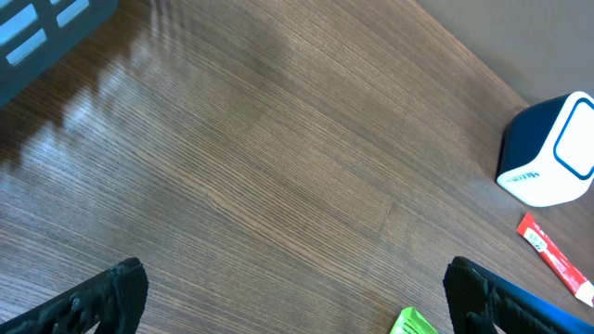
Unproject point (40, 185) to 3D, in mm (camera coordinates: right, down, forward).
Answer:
(-175, 12, 203)

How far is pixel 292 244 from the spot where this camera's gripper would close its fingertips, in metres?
0.172

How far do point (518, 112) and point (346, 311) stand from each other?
402 mm

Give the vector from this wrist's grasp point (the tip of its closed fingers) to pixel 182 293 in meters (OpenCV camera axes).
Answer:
(-0.084, 0.059, 0.126)

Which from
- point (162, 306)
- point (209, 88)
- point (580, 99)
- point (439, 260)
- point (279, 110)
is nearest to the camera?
point (162, 306)

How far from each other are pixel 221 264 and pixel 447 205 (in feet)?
0.859

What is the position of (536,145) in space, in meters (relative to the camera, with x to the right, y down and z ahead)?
(0.284, -0.027, 0.353)

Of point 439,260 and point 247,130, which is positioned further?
point 439,260

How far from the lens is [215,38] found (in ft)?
0.926

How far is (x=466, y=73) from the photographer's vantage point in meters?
0.422

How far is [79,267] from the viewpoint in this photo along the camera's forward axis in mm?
201

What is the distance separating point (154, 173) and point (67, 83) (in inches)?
3.61

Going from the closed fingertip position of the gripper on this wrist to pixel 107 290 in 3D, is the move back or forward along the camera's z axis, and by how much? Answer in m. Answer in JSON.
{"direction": "back", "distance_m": 0.019}

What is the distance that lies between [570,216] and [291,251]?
1.465 feet

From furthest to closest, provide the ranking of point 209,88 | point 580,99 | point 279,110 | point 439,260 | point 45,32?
point 580,99 > point 439,260 > point 279,110 > point 209,88 > point 45,32

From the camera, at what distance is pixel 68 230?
20.3 centimetres

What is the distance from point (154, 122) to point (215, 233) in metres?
0.102

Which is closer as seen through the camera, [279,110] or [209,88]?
[209,88]

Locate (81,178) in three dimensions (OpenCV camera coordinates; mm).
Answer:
(-155, 8, 213)

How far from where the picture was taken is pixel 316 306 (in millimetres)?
259

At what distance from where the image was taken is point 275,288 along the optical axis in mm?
249

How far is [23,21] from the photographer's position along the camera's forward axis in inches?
6.27

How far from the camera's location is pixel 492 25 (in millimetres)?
404

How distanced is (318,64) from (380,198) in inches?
6.15

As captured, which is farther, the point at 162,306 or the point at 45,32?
the point at 162,306

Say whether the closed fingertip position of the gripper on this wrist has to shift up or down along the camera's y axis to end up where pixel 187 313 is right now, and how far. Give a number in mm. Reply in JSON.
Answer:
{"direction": "down", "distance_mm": 73}

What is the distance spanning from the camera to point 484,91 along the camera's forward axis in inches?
16.87
